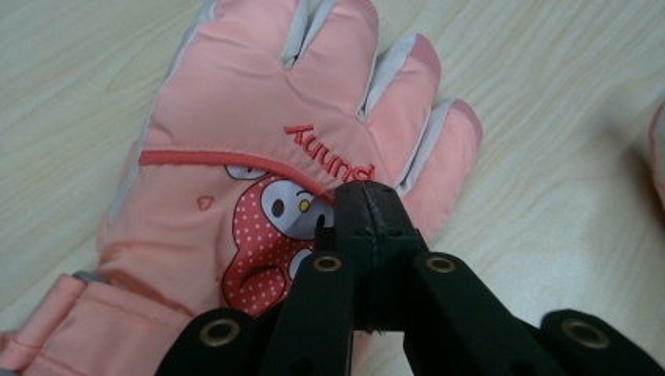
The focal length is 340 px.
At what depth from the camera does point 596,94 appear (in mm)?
161

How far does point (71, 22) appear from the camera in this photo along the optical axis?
15.6cm

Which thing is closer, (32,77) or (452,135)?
(452,135)

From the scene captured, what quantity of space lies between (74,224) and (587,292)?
0.198 m

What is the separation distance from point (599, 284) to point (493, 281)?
0.043 m

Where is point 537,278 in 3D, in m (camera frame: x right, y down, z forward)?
(0.079, 0.035, 0.131)

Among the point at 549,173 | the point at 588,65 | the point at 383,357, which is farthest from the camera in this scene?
the point at 588,65

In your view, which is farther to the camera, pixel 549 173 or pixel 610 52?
pixel 610 52

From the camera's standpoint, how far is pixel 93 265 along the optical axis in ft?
0.405

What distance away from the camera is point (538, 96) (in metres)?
0.159

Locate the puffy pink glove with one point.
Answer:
[258,157]

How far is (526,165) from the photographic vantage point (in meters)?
0.146

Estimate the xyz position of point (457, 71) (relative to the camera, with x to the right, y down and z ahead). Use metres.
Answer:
(0.059, -0.055, 0.160)

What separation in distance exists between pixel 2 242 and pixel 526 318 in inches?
7.69

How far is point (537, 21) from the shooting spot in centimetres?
17.4

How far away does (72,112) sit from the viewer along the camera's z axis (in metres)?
0.142

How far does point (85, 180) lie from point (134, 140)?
2.4cm

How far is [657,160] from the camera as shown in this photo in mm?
134
